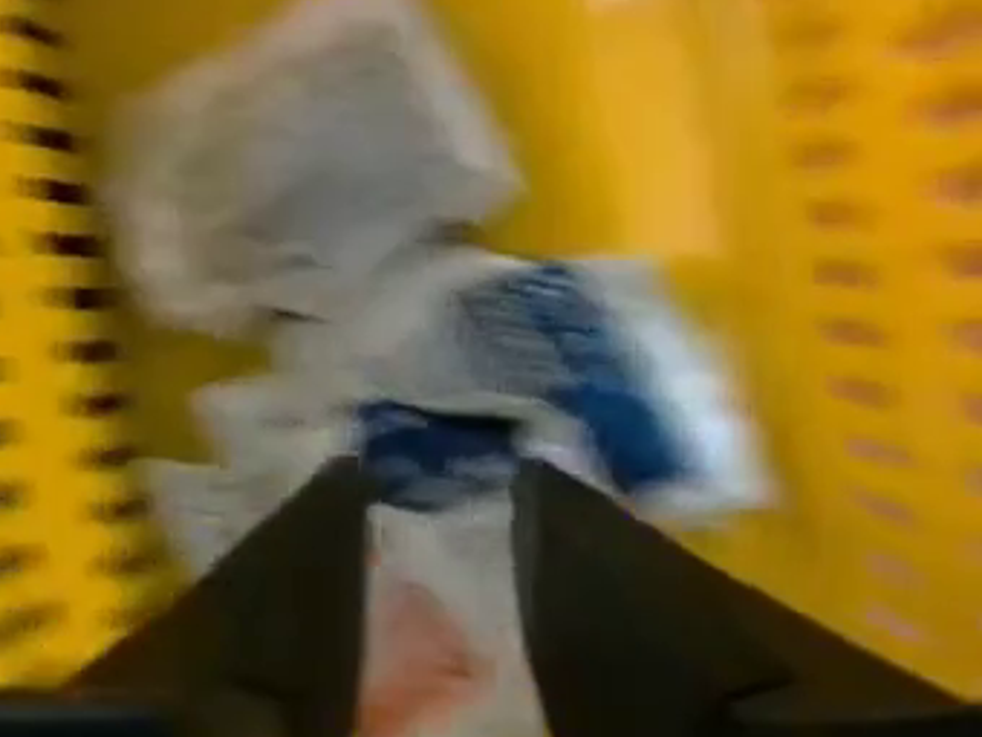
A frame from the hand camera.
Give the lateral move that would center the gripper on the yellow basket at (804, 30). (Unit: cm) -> 3.9 centimetres right, approximately.
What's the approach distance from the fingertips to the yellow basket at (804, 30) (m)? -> The yellow basket at (804, 30): 0.013 metres.
